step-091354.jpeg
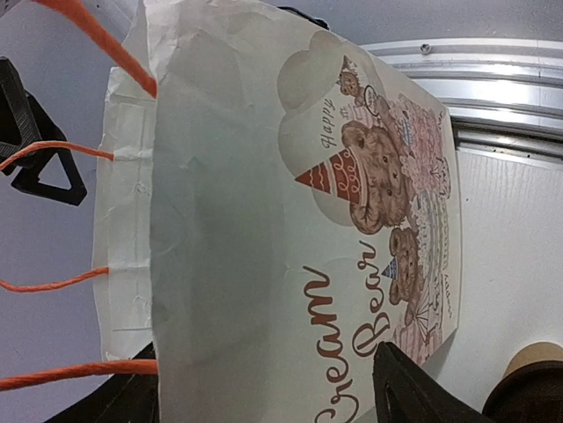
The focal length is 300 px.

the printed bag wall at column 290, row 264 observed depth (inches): 4
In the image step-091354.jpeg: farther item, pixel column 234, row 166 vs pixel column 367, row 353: pixel column 367, row 353
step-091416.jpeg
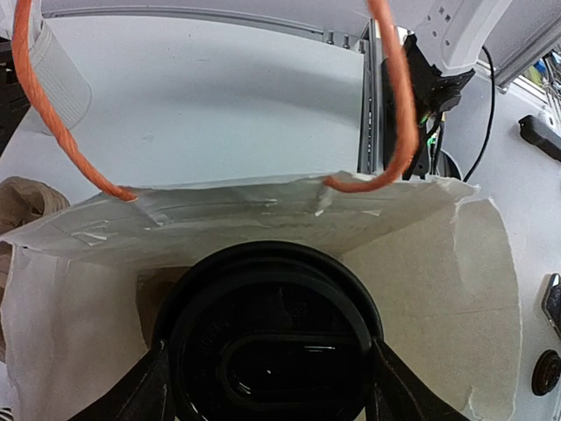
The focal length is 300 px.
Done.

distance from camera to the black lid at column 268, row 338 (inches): 3
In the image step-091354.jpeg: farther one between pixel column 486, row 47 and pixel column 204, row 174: pixel column 486, row 47
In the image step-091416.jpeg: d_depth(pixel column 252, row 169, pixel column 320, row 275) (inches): 11
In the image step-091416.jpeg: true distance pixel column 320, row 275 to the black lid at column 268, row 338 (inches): 1
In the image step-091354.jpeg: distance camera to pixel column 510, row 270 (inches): 8
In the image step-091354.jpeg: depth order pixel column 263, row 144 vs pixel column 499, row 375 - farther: pixel column 499, row 375
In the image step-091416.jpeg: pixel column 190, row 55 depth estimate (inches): 16
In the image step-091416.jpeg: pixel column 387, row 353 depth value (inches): 3
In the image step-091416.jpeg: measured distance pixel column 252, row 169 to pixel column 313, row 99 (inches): 6
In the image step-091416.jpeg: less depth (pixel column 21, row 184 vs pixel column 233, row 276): pixel column 233, row 276
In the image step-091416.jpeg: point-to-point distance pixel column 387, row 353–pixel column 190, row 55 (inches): 18
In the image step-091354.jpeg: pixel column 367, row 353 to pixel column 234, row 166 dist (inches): 4
